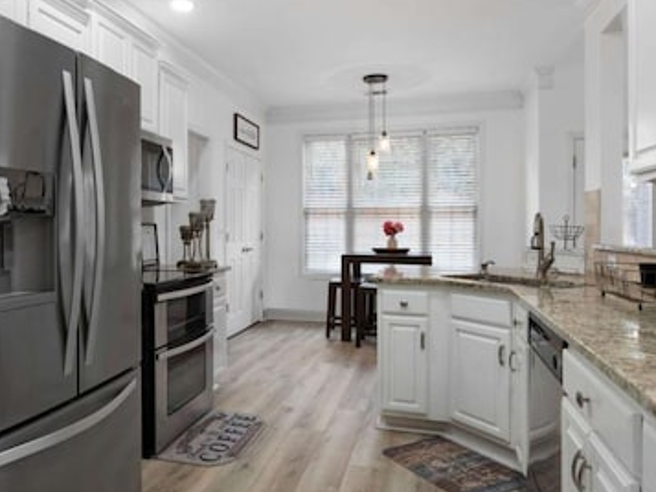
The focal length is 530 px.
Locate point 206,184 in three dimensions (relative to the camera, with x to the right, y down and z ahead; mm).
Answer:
(-1236, -621, 5169)

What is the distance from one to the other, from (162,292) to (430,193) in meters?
4.59

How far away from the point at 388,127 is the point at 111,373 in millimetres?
5439

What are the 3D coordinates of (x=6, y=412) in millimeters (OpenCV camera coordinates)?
(-894, 462, 1369)

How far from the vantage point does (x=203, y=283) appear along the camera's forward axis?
10.5ft

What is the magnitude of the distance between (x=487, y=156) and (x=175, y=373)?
192 inches

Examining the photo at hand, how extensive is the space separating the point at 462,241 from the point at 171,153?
13.2 feet

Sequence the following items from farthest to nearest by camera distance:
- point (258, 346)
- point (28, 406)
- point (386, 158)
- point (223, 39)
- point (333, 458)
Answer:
point (386, 158) → point (258, 346) → point (223, 39) → point (333, 458) → point (28, 406)

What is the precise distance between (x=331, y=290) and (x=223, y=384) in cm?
213

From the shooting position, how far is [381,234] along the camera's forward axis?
6.78 meters

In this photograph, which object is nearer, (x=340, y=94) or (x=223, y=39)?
(x=223, y=39)

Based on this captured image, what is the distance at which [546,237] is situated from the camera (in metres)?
5.41

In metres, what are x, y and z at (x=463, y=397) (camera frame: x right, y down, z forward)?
(0.72, 0.82, 3.00)

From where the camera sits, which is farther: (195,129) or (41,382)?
(195,129)

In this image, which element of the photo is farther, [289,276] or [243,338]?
[289,276]

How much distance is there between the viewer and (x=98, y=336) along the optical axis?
1.74m

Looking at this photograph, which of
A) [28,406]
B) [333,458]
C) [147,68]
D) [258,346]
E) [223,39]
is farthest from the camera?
[258,346]

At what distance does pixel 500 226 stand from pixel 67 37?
5248 millimetres

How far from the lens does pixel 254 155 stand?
21.1 feet

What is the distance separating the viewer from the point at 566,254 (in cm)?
346

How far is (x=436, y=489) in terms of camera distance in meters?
2.55

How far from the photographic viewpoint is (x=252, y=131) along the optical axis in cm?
636

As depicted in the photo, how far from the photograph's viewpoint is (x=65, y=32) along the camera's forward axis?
252cm
